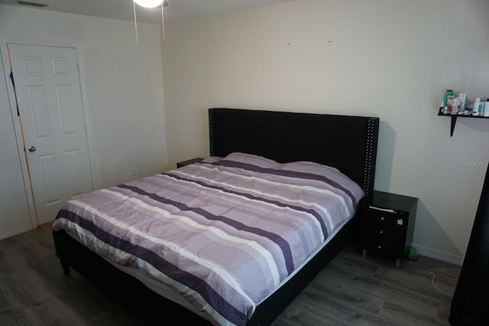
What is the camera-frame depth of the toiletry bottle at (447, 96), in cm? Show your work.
Edges: (452, 90), (443, 104)
True size parallel to the image plane ≈ 14.0 cm
Apparent size = √((452 − 443)² + (104 − 90)²) = 17 px
Focal length ≈ 320 px
Distance from the camera = focal length × true size ÷ apparent size = 320 × 14.0 ÷ 17 = 263.5 cm
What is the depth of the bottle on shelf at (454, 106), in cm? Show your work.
Edges: (456, 97), (454, 114)
True size parallel to the image plane ≈ 13.3 cm
Apparent size = √((456 − 454)² + (114 − 97)²) = 17 px
Distance from the camera = focal length × true size ÷ apparent size = 320 × 13.3 ÷ 17 = 250.4 cm
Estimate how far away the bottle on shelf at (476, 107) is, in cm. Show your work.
Edges: (477, 97), (475, 115)
True size parallel to the image plane ≈ 13.8 cm
Apparent size = √((477 − 475)² + (115 − 97)²) = 18 px
Distance from the camera = focal length × true size ÷ apparent size = 320 × 13.8 ÷ 18 = 245.3 cm
